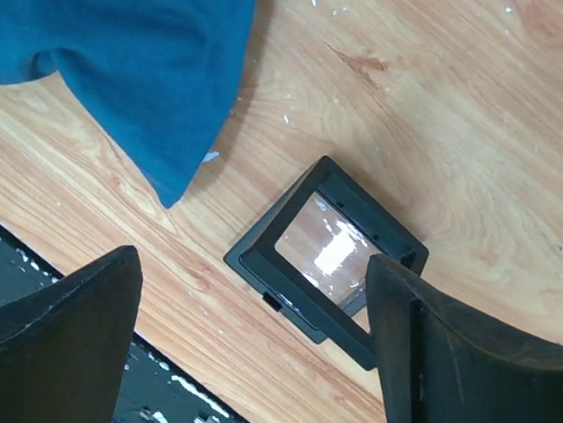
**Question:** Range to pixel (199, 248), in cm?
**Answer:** 27.2 cm

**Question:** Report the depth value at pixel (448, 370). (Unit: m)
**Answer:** 0.078 m

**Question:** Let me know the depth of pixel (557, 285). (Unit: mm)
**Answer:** 242 mm

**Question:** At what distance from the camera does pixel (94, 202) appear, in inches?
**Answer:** 10.9 in

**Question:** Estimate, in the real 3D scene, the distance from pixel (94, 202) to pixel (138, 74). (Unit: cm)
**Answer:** 8.4 cm

